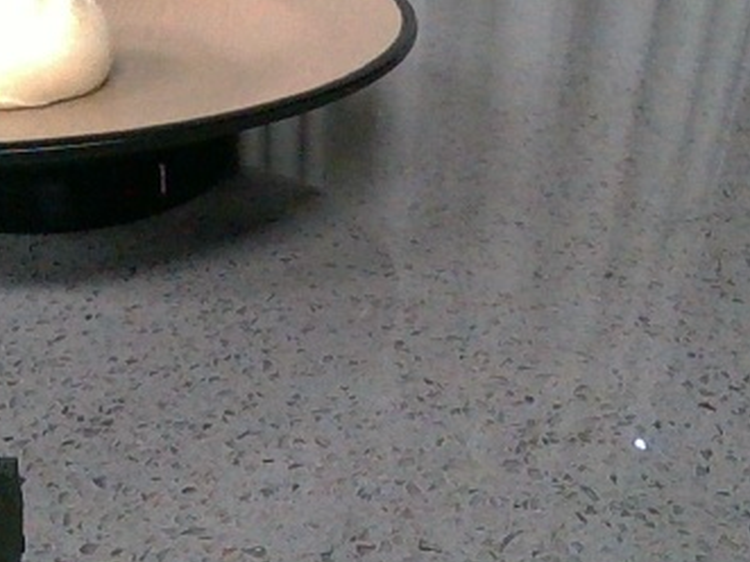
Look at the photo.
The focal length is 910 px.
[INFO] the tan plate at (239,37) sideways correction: left by 3.0 cm
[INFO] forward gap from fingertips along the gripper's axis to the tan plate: 25.3 cm
